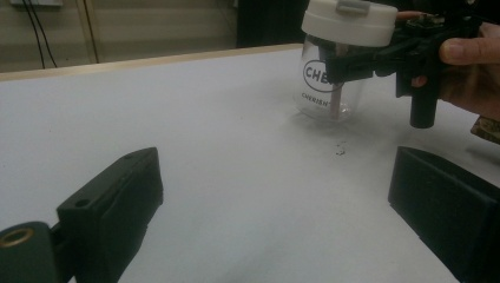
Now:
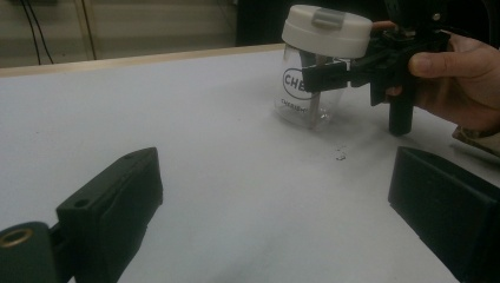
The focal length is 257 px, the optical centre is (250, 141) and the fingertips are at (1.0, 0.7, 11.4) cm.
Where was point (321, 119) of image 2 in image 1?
[342, 113]
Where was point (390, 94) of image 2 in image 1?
[414, 86]
